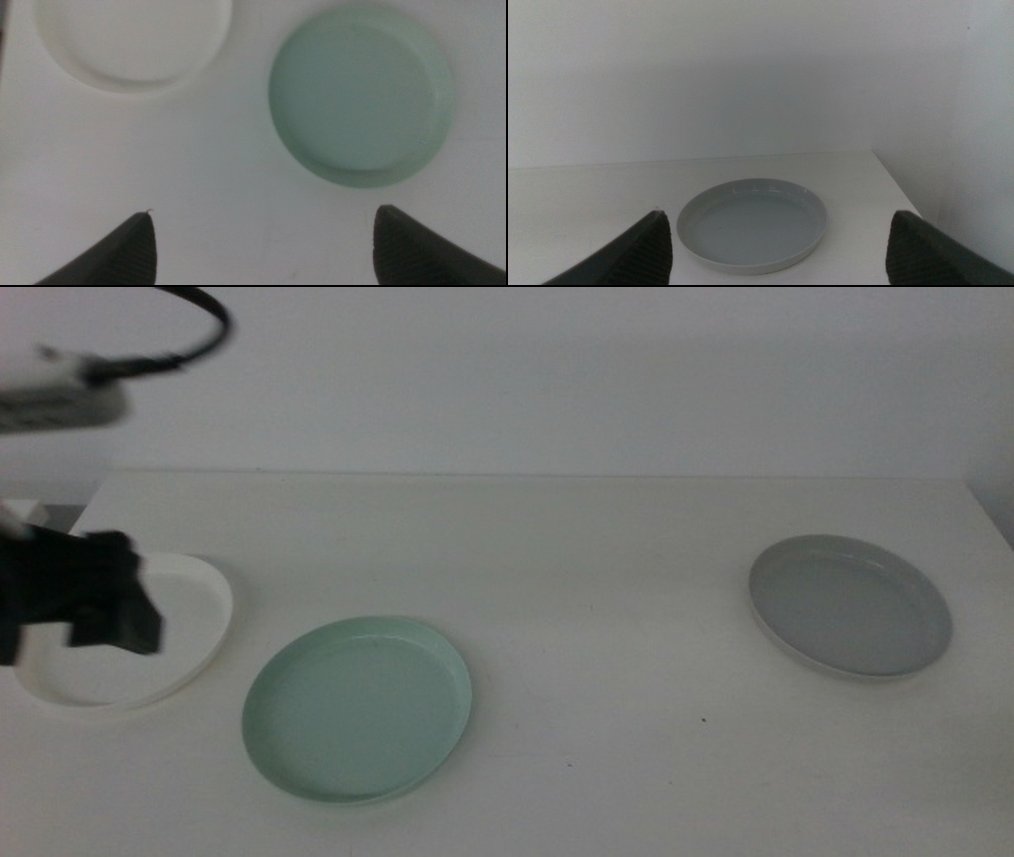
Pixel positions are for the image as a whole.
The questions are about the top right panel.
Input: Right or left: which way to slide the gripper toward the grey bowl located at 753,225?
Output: left
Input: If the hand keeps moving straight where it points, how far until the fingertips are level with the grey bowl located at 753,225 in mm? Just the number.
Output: 289
